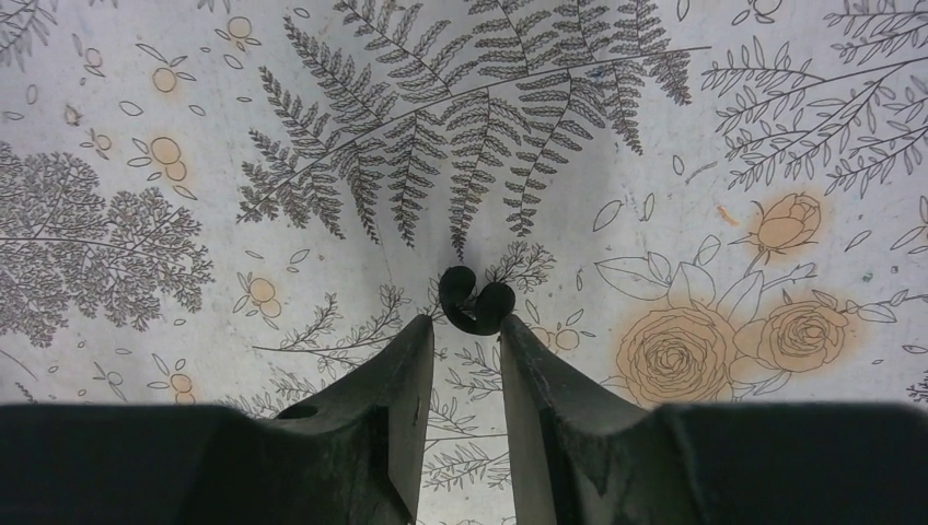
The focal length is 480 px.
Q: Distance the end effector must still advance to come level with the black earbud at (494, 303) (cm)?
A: Close to 1.4 cm.
